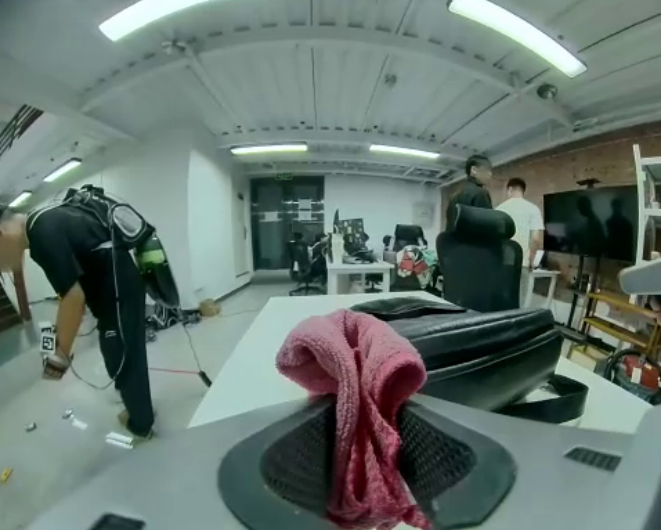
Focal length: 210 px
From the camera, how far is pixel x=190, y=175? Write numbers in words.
Two hundred sixty-one centimetres
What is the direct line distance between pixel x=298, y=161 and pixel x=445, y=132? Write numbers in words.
Two hundred eighty centimetres
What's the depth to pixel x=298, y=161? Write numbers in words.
Four hundred sixteen centimetres
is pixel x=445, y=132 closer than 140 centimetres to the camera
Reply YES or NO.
NO
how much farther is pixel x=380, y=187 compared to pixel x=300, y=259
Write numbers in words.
One hundred fourteen centimetres
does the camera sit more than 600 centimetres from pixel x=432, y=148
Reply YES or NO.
NO
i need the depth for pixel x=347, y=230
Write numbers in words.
One hundred ninety-one centimetres
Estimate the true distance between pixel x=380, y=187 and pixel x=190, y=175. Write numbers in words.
Three hundred seventy-four centimetres
